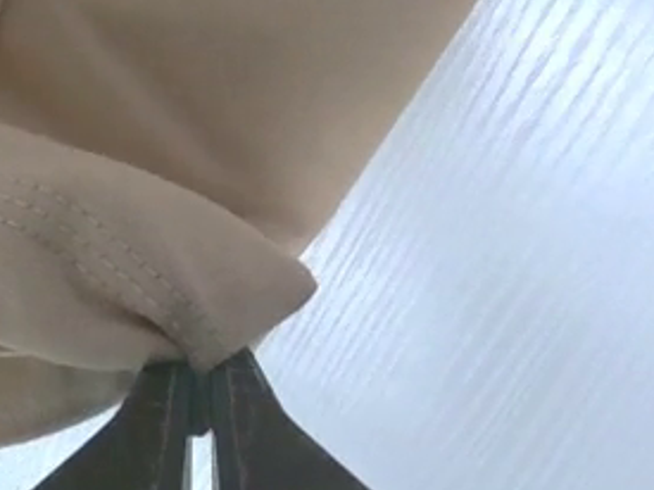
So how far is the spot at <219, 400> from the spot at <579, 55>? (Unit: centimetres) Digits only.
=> 15.4
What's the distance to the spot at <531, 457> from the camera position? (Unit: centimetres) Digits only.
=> 27.3
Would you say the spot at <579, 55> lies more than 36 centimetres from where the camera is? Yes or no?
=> No
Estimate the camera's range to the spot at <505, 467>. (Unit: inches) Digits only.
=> 10.8
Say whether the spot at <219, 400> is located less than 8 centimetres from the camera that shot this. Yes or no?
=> No
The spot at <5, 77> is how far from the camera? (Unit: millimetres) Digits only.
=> 241
